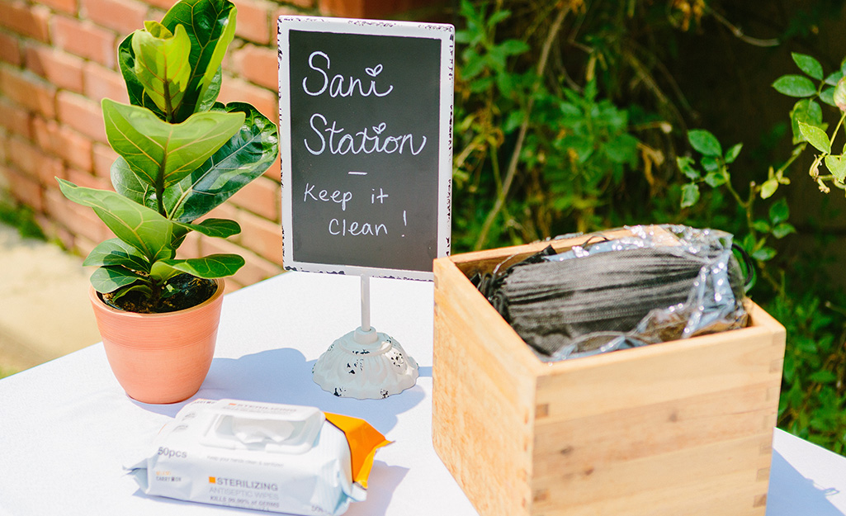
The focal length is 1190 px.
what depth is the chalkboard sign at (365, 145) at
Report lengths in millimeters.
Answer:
Looks like 1137 mm.
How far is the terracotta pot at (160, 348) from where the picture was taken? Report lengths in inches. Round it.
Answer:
The depth is 43 in.
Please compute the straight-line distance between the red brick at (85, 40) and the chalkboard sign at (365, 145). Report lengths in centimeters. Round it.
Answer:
Close to 123 cm.
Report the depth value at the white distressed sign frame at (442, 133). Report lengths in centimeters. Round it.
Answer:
112 cm from the camera.
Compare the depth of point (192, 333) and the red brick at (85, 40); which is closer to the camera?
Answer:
It looks like point (192, 333) is nearer.
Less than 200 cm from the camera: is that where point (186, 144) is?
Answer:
yes
